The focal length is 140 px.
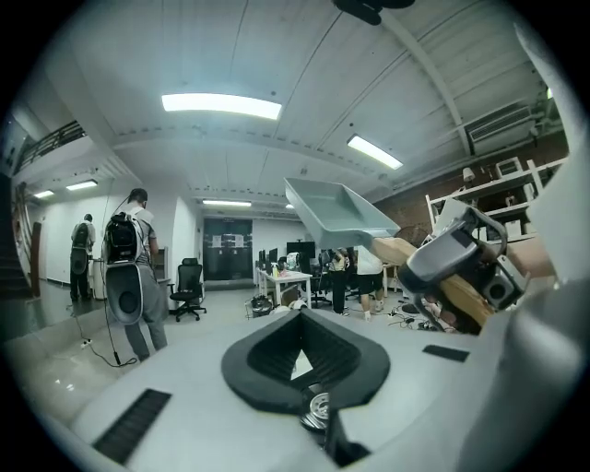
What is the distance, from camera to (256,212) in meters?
4.856

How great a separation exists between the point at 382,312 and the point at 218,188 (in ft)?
14.527

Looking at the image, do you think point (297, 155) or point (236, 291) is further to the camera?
point (236, 291)

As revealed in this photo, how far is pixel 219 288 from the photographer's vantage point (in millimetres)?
4194

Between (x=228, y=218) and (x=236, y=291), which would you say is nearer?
(x=236, y=291)

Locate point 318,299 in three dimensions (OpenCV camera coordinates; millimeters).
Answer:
(428, 1231, 2783)

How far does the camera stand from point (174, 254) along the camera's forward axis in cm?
221.2

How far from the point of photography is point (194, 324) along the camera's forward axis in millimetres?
1690

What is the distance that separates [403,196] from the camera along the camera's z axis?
2881 mm

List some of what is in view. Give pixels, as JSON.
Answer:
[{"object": "pan", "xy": [336, 211]}]

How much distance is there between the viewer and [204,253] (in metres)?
4.303

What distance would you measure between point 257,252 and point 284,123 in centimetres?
405.2

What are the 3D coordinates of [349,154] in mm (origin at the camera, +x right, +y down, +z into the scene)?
(951, -1589, 2238)

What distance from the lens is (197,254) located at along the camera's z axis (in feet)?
12.506

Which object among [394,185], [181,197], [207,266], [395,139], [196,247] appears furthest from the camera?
[207,266]

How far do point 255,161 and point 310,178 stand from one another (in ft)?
4.293

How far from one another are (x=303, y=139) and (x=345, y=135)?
2.140 feet

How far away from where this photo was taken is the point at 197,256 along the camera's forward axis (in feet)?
12.516
